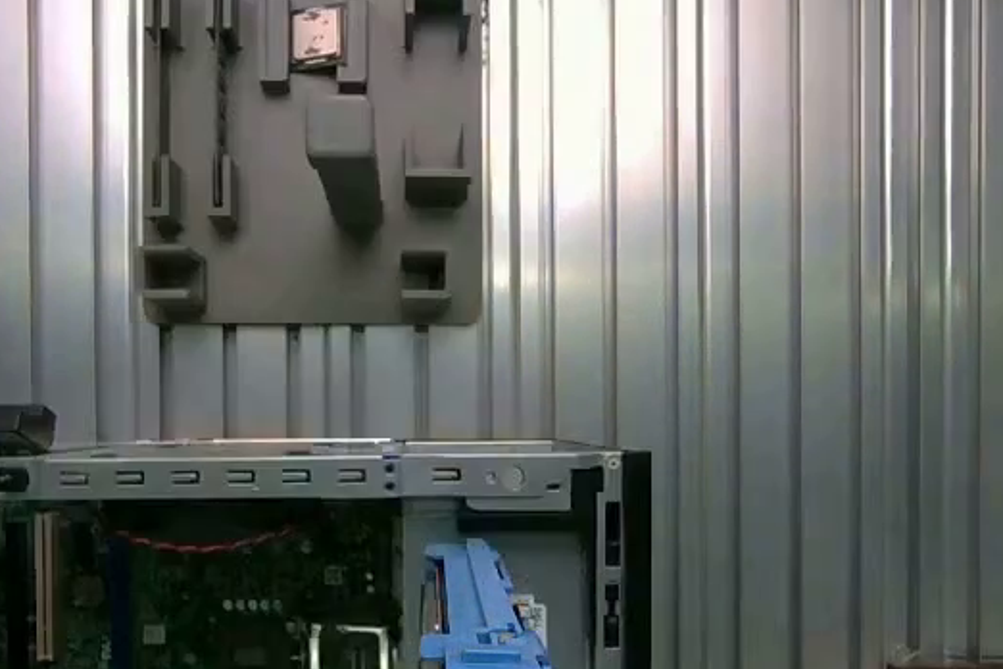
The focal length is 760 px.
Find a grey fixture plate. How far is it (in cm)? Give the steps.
Pixel: (264, 245)
Edges: (143, 142), (481, 142)
Size in pixels = 481 - 143 = 338 px
Real size ≈ 20.6 cm
Distance = focal length * real size / size in pixels = 760 * 20.6 / 338 = 46.3 cm
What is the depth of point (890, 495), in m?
0.49
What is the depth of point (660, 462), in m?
0.48
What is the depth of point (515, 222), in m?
0.48
